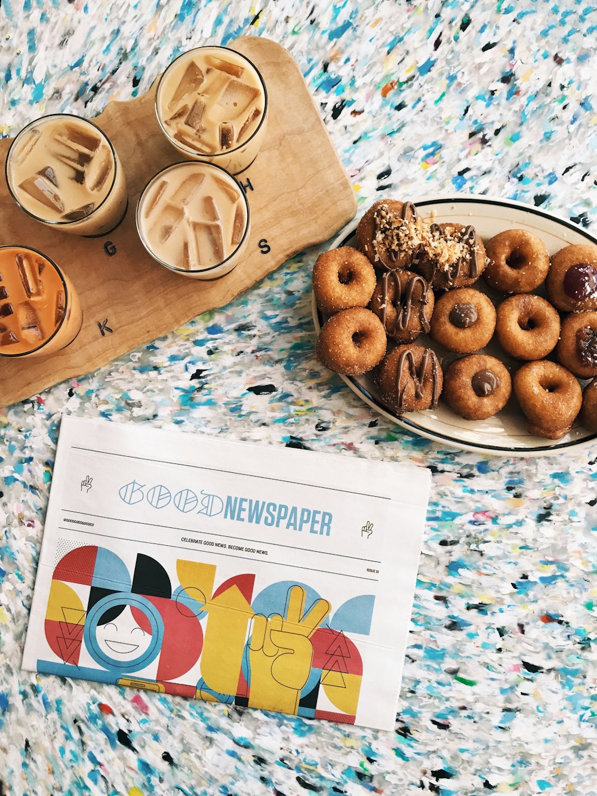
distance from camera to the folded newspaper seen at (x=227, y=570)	59.1 cm.
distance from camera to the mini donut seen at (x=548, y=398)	54.3 cm.
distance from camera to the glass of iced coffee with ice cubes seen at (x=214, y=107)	53.4 cm.
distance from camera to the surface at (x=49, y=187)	53.6 cm.
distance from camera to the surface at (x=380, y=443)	58.9 cm.
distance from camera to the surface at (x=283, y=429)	59.1 cm.
